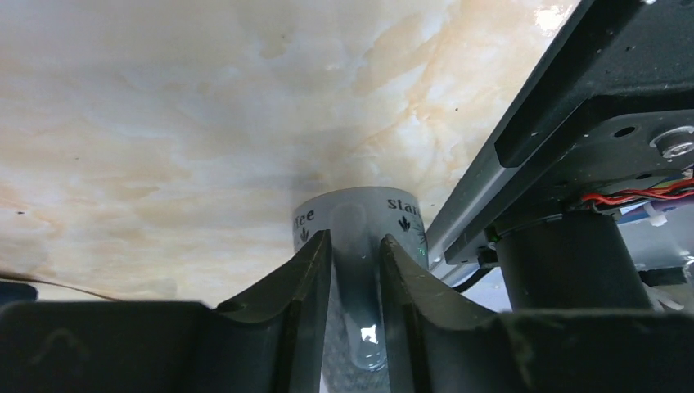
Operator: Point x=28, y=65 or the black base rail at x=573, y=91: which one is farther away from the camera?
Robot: the black base rail at x=573, y=91
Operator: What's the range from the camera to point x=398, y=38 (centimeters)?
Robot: 8.9 centimeters
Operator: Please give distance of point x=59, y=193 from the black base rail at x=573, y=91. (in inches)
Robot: 7.6 inches
